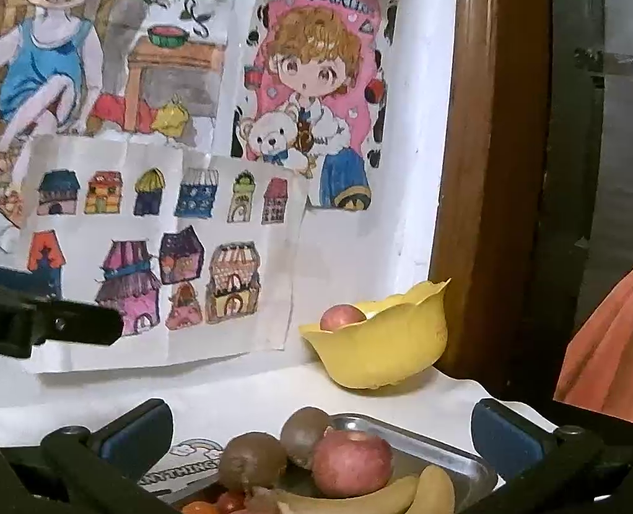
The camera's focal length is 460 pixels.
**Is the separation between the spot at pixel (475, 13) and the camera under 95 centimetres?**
yes

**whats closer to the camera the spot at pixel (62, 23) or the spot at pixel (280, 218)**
the spot at pixel (62, 23)

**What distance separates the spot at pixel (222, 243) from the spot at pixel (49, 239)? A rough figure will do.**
22 centimetres

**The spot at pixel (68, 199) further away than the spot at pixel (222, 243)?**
no

